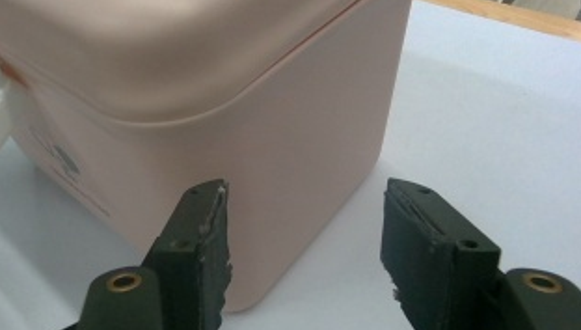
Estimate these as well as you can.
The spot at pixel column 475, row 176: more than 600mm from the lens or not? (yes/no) No.
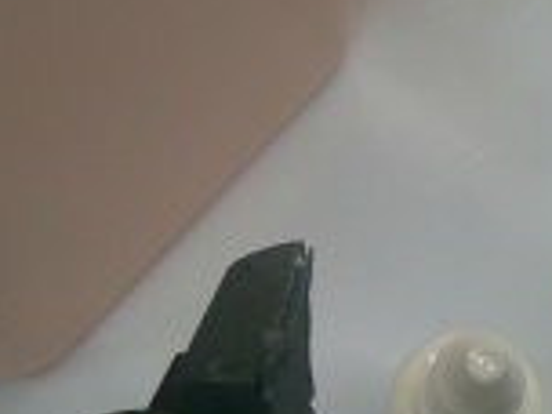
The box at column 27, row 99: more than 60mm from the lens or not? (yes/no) Yes.
